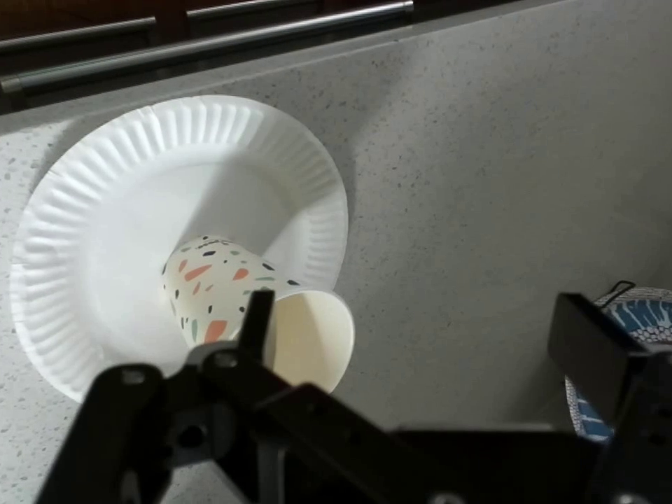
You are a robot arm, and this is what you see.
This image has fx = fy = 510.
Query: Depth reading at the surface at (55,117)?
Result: 10.3 inches or so.
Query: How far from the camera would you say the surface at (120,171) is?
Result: Maybe 10.9 inches.
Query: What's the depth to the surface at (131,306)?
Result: Looks like 12.7 inches.
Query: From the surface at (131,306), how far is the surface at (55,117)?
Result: About 4.8 inches.
